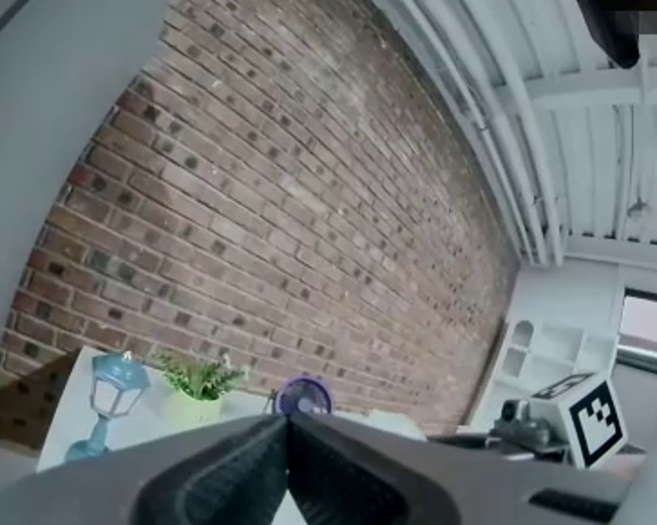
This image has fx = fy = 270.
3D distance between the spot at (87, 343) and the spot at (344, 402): 42.1 inches
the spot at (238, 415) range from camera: 25.4 inches
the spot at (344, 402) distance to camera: 46.9 inches
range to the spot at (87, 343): 20.8 inches
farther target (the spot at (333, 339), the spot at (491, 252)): the spot at (491, 252)
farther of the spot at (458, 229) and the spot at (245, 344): the spot at (458, 229)
